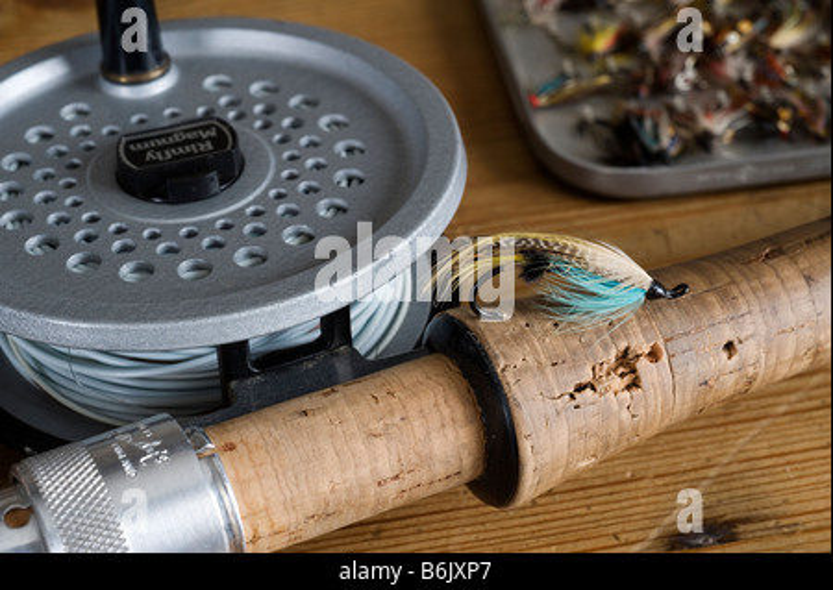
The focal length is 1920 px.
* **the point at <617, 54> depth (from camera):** 51.4 centimeters.
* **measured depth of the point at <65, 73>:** 44.0 centimeters.
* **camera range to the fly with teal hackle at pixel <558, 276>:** 37.0 centimeters.
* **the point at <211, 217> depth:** 39.7 centimeters.
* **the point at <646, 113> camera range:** 48.4 centimeters.
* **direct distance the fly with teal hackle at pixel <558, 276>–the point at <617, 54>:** 15.9 centimeters.
